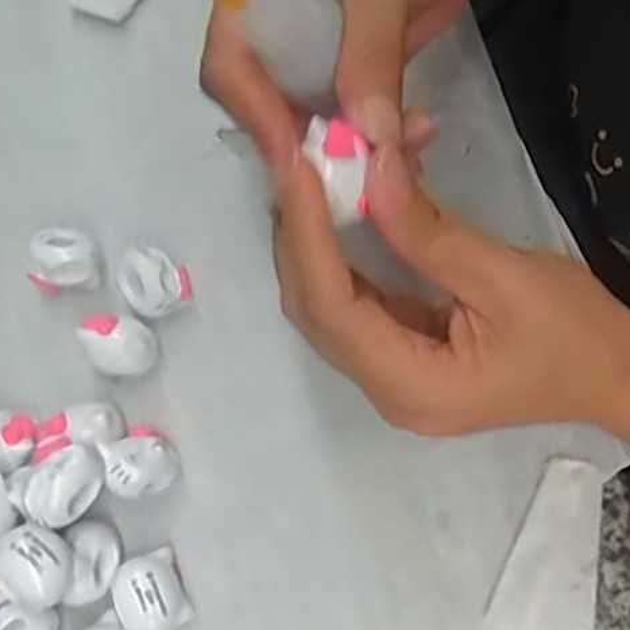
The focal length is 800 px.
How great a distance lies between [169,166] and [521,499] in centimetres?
17.6

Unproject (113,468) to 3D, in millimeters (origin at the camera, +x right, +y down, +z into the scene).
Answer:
(-63, 49, 260)

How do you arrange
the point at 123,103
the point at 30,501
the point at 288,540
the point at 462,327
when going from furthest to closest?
the point at 123,103, the point at 288,540, the point at 30,501, the point at 462,327

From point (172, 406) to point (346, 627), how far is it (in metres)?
0.096

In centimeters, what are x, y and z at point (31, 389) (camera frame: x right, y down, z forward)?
(-9.9, 2.6, 28.9)

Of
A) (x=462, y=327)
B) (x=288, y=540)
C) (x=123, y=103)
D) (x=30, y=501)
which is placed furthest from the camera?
(x=123, y=103)

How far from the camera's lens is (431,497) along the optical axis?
0.904 feet

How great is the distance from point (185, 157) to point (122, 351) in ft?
0.262

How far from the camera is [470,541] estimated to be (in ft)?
0.896

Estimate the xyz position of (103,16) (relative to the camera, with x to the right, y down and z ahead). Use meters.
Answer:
(-0.083, -0.117, 0.314)

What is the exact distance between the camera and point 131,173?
30.2cm

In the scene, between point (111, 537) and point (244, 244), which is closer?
point (111, 537)

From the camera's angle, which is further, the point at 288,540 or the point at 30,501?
the point at 288,540

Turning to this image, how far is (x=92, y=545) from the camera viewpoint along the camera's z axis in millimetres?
263

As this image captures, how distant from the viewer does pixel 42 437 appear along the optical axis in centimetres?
26.9

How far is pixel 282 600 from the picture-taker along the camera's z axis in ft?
0.896

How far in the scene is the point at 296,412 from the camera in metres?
0.286

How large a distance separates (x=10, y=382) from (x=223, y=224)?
0.303ft

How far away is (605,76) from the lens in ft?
0.915

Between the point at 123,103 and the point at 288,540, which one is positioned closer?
the point at 288,540

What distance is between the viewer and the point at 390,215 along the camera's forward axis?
200 mm

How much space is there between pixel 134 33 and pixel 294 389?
0.154 metres

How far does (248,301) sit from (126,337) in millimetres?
46
